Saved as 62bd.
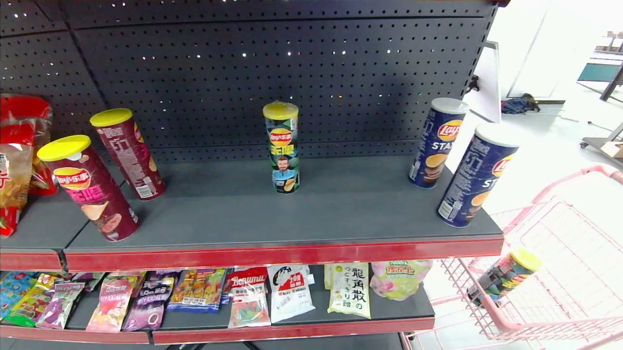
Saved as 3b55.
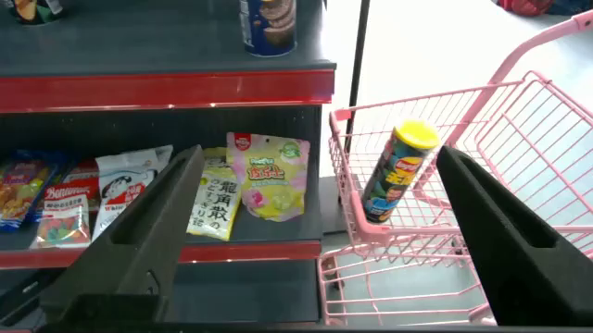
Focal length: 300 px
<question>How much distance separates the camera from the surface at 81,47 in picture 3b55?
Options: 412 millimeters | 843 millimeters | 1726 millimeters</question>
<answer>412 millimeters</answer>
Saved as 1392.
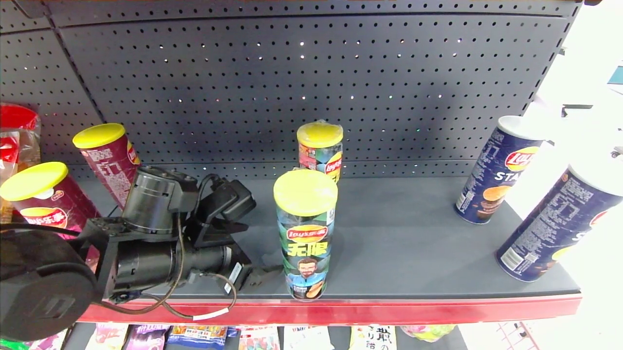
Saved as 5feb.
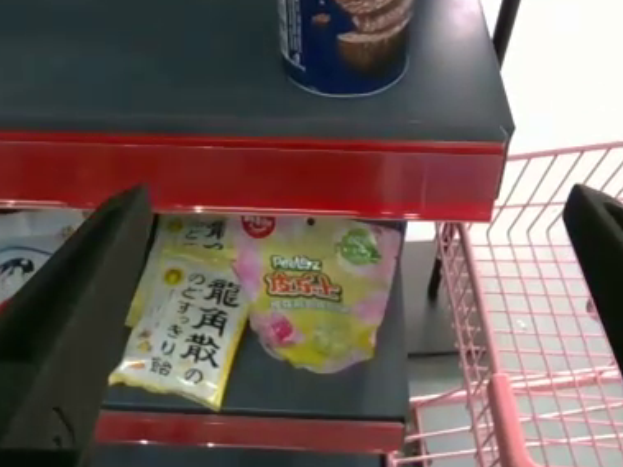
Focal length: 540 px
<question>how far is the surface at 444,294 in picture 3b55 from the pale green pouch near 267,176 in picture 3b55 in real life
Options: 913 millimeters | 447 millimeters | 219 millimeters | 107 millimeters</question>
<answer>913 millimeters</answer>
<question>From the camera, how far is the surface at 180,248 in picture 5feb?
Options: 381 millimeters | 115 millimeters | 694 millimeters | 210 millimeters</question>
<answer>694 millimeters</answer>
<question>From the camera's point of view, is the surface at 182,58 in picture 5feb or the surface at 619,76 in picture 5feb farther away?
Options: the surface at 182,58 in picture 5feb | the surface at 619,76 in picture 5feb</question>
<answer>the surface at 619,76 in picture 5feb</answer>
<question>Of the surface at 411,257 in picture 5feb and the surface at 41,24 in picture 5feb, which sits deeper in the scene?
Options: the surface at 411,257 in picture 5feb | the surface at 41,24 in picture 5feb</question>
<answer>the surface at 411,257 in picture 5feb</answer>
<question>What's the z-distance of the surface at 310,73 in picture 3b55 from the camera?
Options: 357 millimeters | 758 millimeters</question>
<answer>357 millimeters</answer>
